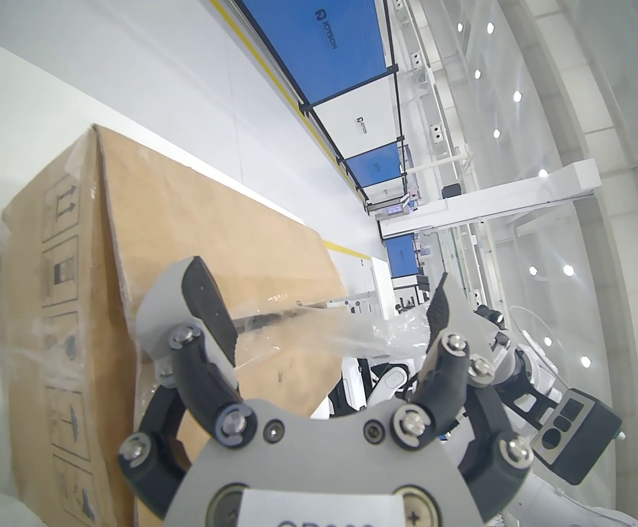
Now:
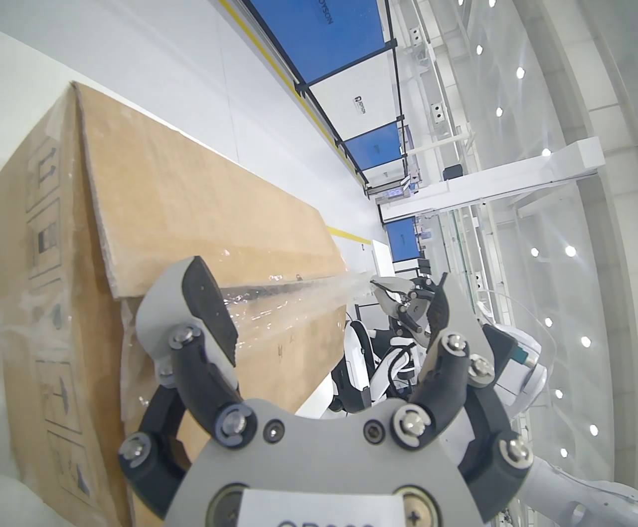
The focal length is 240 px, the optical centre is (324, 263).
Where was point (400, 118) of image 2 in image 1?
[401, 138]
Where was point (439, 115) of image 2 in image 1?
[438, 135]
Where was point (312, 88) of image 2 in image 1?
[315, 108]
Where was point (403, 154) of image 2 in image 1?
[403, 173]
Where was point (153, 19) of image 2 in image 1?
[165, 39]
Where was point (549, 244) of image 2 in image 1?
[547, 263]
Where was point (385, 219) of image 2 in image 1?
[384, 235]
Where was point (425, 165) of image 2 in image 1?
[424, 183]
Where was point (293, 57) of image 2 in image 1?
[298, 79]
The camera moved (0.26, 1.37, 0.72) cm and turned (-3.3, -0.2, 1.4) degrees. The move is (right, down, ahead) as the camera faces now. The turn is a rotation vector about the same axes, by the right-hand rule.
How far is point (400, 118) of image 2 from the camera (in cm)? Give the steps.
Same point in image 1: (401, 138)
Lens distortion: small
Corrected for the turn = (401, 138) rotated by (3.3, 0.2, -1.4) degrees = (401, 118)
Disparity in x = 401 - 400 = 1 px, too small to triangulate
Depth ≈ 371.2 cm
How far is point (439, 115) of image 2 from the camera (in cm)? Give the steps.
Same point in image 1: (438, 135)
Lens distortion: small
Corrected for the turn = (438, 135) rotated by (3.3, 0.2, -1.4) degrees = (439, 114)
Disparity in y = 114 - 115 = -1 px, too small to triangulate
Depth ≈ 650.7 cm
